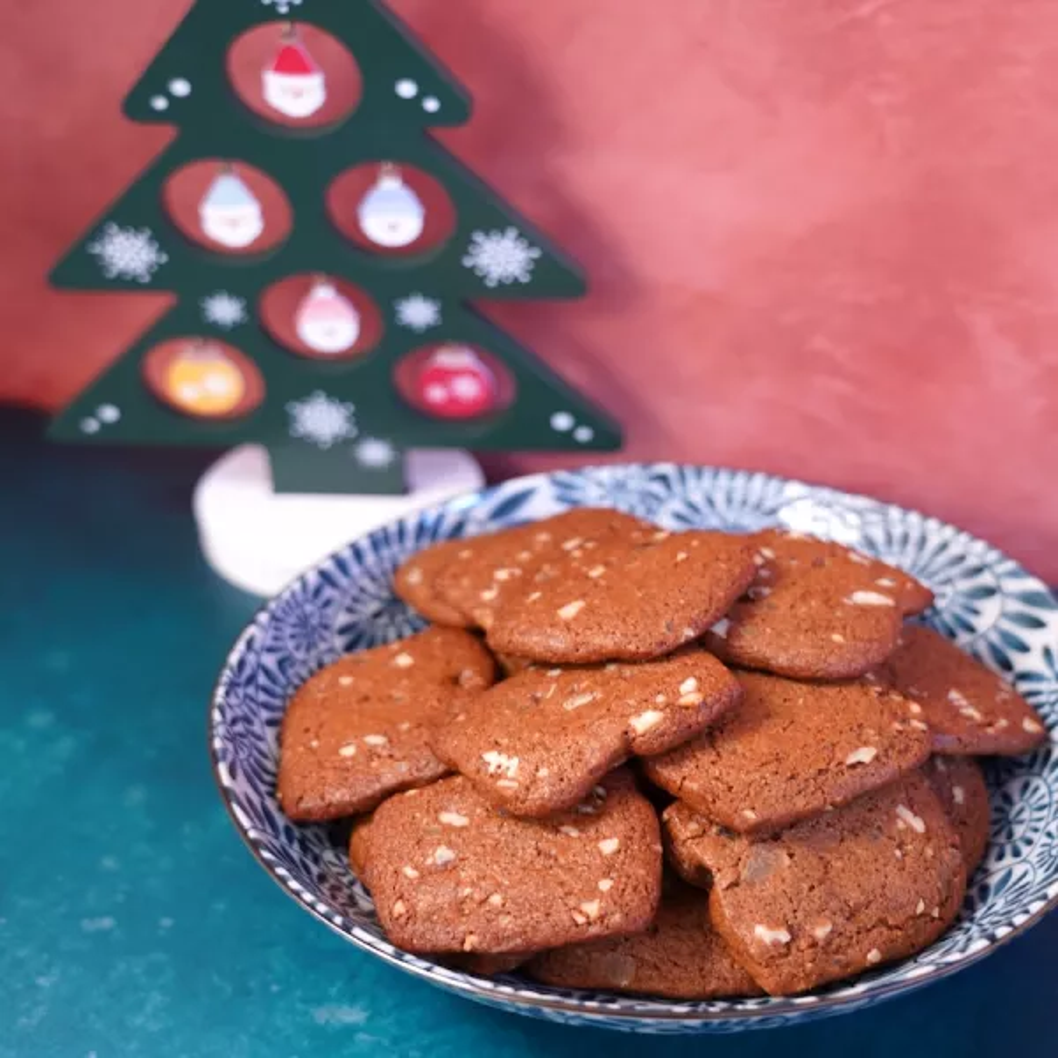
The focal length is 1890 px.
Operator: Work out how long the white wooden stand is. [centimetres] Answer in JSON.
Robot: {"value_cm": 8.6}
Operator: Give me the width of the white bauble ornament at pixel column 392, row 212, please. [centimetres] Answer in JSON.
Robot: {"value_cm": 2.2}
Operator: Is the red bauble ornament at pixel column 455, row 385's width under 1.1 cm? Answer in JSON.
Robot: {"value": false}
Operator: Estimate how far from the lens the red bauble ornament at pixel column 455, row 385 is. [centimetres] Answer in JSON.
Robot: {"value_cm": 55.0}
